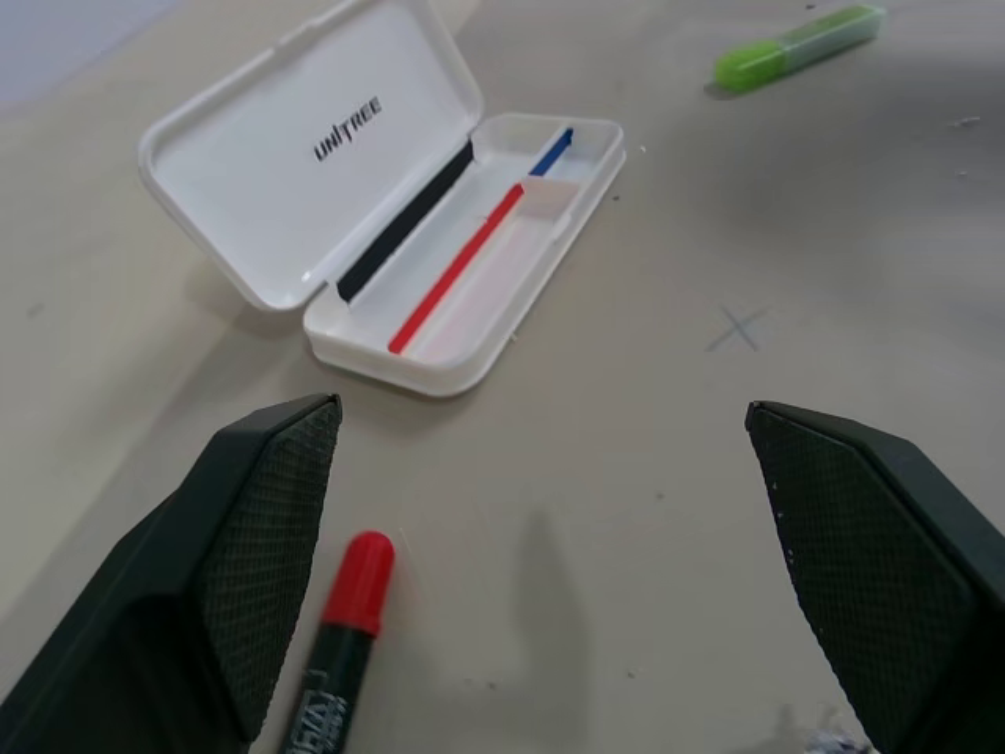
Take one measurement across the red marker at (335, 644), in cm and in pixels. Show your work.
Actual size ≈ 1.6 cm
Opposite edges: (318, 639), (367, 654)
Size in the image = √((367 - 318)² + (654 - 639)²) = 51 px
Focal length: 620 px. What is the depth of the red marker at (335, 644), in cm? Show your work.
Distance from the camera = focal length × actual size / size in the image = 620 × 1.6 / 51 = 19.5 cm
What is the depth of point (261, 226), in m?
0.249
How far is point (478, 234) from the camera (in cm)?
29.9
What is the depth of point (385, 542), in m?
0.208
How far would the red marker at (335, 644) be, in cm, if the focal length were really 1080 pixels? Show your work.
Distance from the camera = focal length × actual size / size in the image = 1080 × 1.6 / 51 = 33.9 cm
